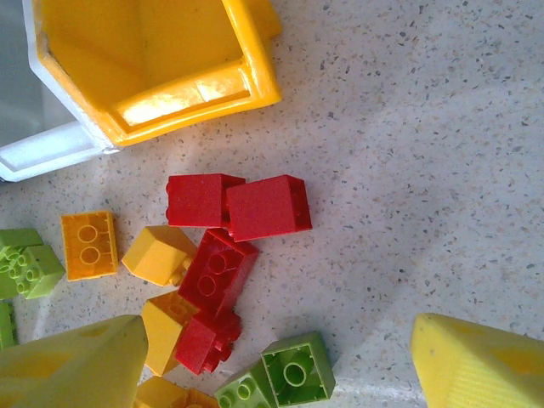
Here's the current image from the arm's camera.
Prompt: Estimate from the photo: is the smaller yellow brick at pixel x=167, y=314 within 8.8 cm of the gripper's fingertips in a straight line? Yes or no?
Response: No

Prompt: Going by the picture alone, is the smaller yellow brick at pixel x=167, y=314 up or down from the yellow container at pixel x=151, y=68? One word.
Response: down

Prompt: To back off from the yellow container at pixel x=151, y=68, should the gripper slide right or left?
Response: right

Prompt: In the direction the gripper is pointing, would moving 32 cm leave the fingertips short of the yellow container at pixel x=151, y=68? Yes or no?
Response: No

